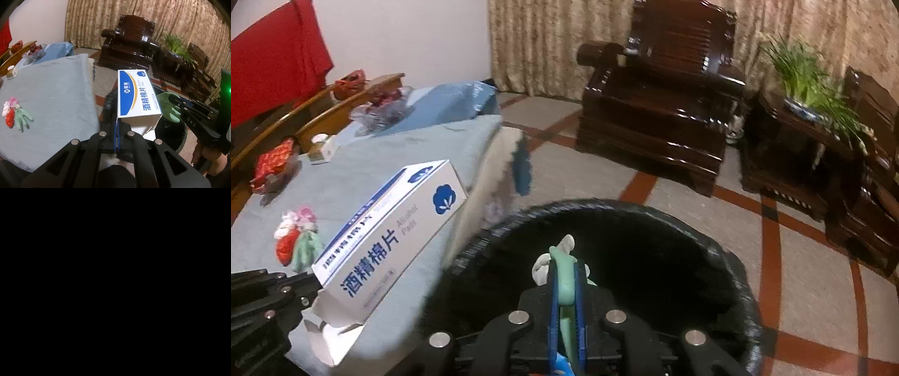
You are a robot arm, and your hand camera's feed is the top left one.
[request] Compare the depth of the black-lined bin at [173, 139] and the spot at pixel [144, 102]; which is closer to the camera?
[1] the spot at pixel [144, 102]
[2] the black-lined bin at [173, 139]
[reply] 1
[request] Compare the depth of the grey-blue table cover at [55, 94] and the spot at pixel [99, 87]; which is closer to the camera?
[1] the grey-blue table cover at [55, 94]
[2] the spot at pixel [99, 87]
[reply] 1
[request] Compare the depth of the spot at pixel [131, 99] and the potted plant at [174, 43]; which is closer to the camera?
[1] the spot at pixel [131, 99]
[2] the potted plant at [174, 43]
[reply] 1
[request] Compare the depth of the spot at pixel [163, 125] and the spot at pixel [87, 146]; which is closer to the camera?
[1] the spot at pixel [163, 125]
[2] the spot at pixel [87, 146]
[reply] 2
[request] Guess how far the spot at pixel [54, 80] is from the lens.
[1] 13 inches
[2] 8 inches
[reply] 1
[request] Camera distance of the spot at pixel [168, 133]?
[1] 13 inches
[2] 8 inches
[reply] 1
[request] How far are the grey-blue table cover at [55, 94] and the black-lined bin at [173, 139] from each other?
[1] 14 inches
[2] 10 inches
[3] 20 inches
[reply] 3
